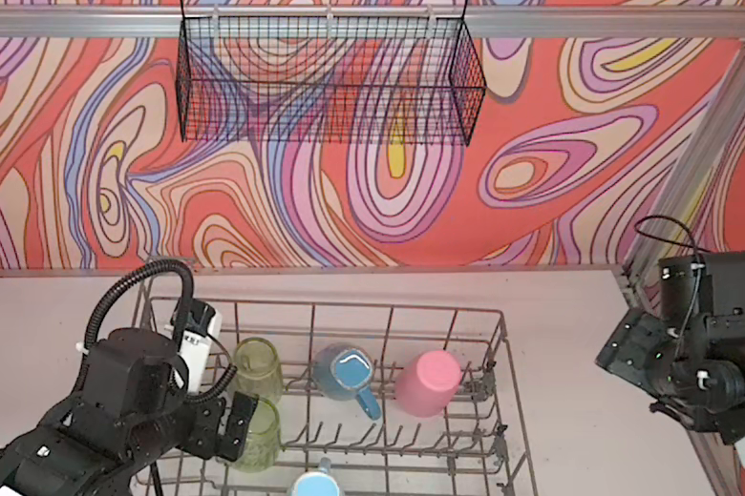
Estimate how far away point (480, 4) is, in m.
0.941
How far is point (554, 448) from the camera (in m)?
0.998
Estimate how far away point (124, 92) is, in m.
1.029
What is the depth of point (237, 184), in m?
1.154
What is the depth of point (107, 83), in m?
1.014
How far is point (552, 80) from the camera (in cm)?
103.0
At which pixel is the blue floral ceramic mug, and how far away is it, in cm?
(340, 372), 89.8 cm
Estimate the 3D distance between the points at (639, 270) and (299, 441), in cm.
75.7
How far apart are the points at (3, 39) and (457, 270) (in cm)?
82.2
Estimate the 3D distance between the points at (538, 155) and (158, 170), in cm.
61.0
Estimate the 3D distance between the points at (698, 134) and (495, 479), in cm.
63.2
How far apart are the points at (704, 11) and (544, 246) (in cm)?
43.2
